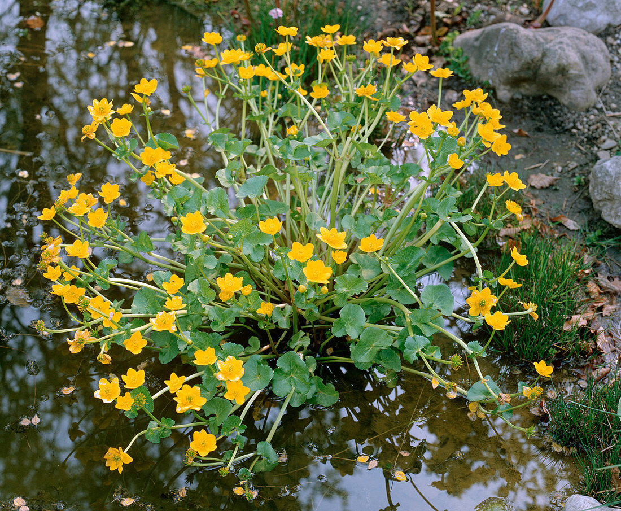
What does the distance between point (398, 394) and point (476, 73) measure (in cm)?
280

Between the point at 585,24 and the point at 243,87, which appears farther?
the point at 585,24

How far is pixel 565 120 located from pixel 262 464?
10.6 ft

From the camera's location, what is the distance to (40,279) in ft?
8.50

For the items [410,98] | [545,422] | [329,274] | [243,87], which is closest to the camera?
[329,274]

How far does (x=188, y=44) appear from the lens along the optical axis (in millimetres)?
4242

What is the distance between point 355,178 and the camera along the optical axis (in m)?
2.20

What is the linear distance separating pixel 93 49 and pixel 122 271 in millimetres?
2598

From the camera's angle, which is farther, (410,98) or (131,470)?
(410,98)

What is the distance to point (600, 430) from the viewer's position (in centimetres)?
193

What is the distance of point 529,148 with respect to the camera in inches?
133

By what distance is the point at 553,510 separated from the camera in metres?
1.83

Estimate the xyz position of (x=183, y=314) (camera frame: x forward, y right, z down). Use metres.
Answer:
(1.85, -0.50, 0.23)

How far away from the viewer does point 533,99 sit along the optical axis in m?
3.64

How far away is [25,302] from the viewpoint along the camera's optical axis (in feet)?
8.16

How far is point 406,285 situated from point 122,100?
2.88m

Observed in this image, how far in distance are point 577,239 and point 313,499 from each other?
215 cm

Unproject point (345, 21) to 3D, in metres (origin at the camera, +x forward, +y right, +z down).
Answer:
(3.82, 0.28, -1.90)

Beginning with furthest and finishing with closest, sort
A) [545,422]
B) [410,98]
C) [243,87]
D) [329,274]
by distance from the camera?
1. [410,98]
2. [243,87]
3. [545,422]
4. [329,274]

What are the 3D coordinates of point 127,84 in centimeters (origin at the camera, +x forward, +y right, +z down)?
(381, -148, -138)

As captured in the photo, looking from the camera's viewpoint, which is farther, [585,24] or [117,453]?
[585,24]

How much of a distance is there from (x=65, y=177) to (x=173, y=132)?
2.60 feet

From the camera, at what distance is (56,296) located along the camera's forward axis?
2521 mm
